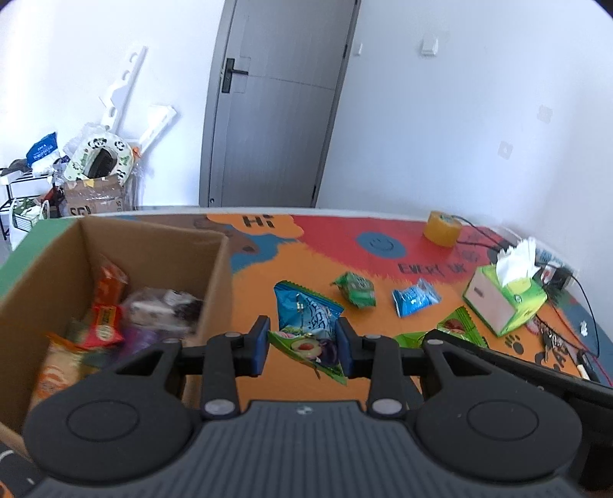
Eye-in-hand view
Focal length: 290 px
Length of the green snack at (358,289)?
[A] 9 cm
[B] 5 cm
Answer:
B
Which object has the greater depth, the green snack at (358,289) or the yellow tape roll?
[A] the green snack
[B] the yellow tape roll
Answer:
B
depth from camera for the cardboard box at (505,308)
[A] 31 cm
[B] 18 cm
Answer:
A
